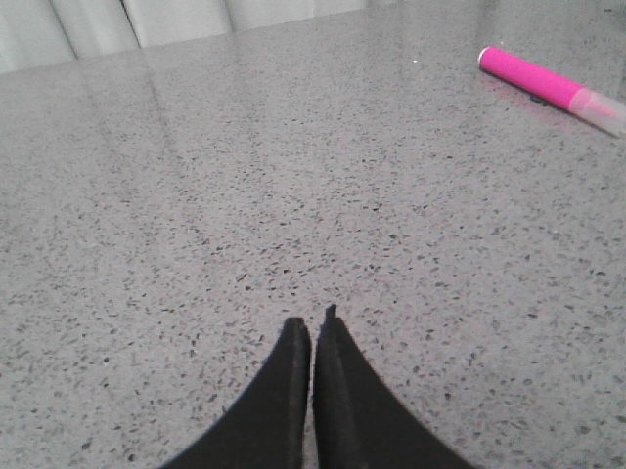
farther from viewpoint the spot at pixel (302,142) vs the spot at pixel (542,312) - the spot at pixel (302,142)
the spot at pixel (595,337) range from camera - 15.7 centimetres
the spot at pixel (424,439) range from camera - 6.9 centimetres
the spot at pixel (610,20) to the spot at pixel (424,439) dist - 44.7 centimetres
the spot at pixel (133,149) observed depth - 33.9 centimetres
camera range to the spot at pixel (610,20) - 40.1 centimetres
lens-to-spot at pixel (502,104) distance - 30.5 centimetres
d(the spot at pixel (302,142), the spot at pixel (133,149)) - 12.3 centimetres
